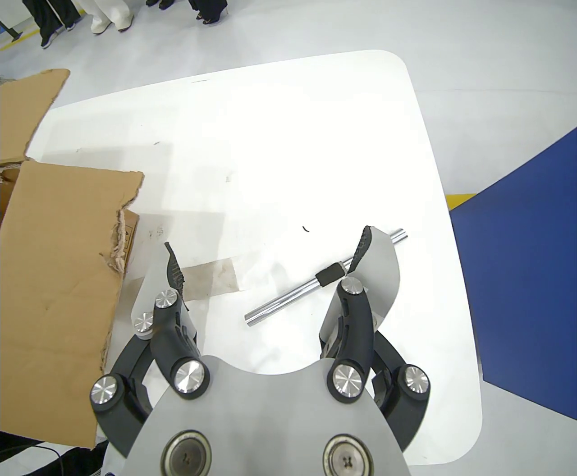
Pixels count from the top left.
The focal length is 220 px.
Query: Which of pixel (246, 32) or the shiny steel rod at (280, 299) is the shorter distance from the camera?
Result: Out of pixel (246, 32) and the shiny steel rod at (280, 299), closest to the camera is the shiny steel rod at (280, 299).
Query: Pixel (181, 108) or pixel (340, 43): which one is nearer the camera?
Result: Comparing pixel (181, 108) with pixel (340, 43), the nearer to the camera is pixel (181, 108).
Query: What's the difference between how far pixel (426, 88) is and how far pixel (295, 147) is from the camera? (in metres)
Result: From the camera, pixel (426, 88) is more distant than pixel (295, 147) by 0.785 metres.
Query: How far is pixel (111, 382) from me, looking through this camera? (in metres)
Result: Pixel (111, 382) lies at roughly 0.064 metres from the camera.
